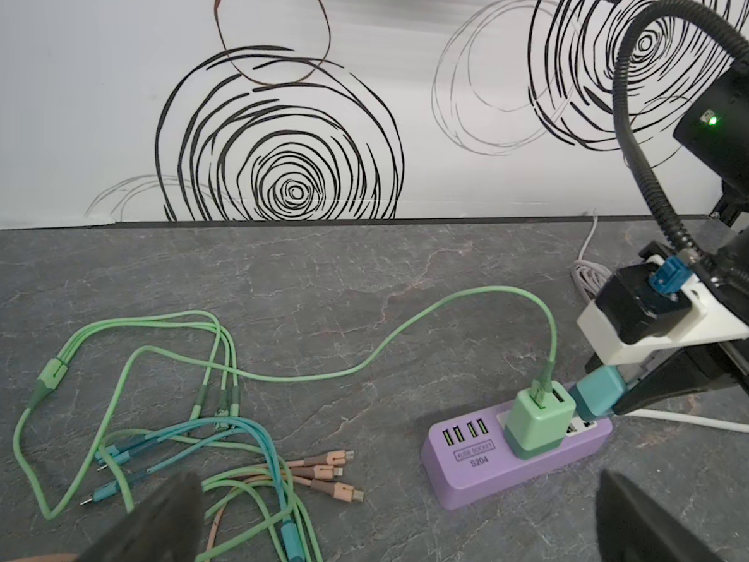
If the teal plug near (599,391) and the purple power strip near (468,459) are sorted by x with reverse=True, which ends up last, the teal plug near (599,391) or the purple power strip near (468,459)?

the purple power strip

Which one, the purple power strip near (468,459) or the teal plug near (599,391), is not the leftmost of the two?

the teal plug

